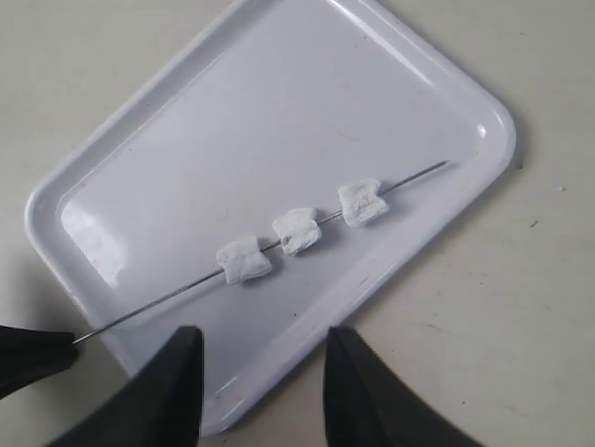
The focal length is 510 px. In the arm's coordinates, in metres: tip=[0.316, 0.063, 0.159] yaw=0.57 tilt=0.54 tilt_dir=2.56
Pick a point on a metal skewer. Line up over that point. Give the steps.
Metal skewer: pixel (176, 292)
Spot straight below the gripper: (332, 325)
Error right in the image ≈ -0.094 m
Error up in the image ≈ 0.016 m
Image right, in the arm's axes = (cos(yaw), sin(yaw)) = (cos(0.57), sin(0.57)) = (0.842, 0.540)
Image up, in the arm's axes = (-sin(yaw), cos(yaw)) = (-0.540, 0.842)
Move = error right × image right + error up × image up = -0.094 × (0.842, 0.540) + 0.016 × (-0.540, 0.842) = (-0.088, -0.037) m
Target = tip + move = (0.316, 0.063) + (-0.088, -0.037) = (0.228, 0.026) m
Length of the move = √((-0.088)² + (-0.037)²) = 0.095 m
Lined up to begin with (within 0.02 m)? 0.095 ≥ 0.02, so no
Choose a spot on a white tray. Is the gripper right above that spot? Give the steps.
White tray: pixel (298, 99)
Spot straight below the gripper: (332, 325)
Error right in the image ≈ -0.022 m
Error up in the image ≈ 0.138 m
Image right, in the arm's axes = (cos(yaw), sin(yaw)) = (cos(0.57), sin(0.57)) = (0.842, 0.540)
Image up, in the arm's axes = (-sin(yaw), cos(yaw)) = (-0.540, 0.842)
Move = error right × image right + error up × image up = -0.022 × (0.842, 0.540) + 0.138 × (-0.540, 0.842) = (-0.093, 0.104) m
Target = tip + move = (0.316, 0.063) + (-0.093, 0.104) = (0.223, 0.167) m
Length of the move = √((-0.093)² + 0.104²) = 0.140 m
Lined up (within 0.02 m)? 0.140 ≥ 0.02, so no
